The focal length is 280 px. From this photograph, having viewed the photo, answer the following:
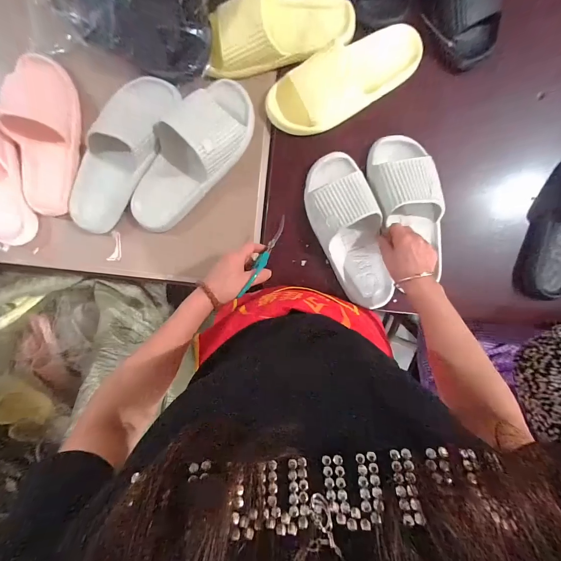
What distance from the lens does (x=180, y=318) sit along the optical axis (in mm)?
366

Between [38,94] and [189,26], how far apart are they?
0.267m

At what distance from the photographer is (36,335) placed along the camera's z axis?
0.794 m

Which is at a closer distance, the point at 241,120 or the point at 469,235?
the point at 241,120

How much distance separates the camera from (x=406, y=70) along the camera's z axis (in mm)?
463

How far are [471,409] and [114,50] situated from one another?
0.708 m

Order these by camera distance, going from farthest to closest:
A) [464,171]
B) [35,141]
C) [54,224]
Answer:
[464,171]
[54,224]
[35,141]

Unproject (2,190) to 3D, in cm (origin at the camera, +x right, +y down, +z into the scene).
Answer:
(-47.5, -15.4, 48.3)

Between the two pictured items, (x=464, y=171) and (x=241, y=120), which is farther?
(x=464, y=171)

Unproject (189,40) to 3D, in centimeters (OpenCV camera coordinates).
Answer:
(-14.5, -38.4, 45.1)

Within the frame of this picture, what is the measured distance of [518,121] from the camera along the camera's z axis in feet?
2.828

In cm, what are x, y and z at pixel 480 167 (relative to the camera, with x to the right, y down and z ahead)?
(70.8, -39.9, 100.2)

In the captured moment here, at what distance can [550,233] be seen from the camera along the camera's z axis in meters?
0.487

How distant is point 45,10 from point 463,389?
2.694 ft

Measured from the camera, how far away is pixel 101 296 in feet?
1.925

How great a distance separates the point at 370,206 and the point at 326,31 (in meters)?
0.312

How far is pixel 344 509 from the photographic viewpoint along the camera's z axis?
0.469 ft

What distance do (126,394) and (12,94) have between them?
1.645 ft

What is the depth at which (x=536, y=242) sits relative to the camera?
0.494 metres

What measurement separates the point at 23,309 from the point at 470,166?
1410 millimetres

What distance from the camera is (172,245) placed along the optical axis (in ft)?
1.688

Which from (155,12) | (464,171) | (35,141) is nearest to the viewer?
(155,12)
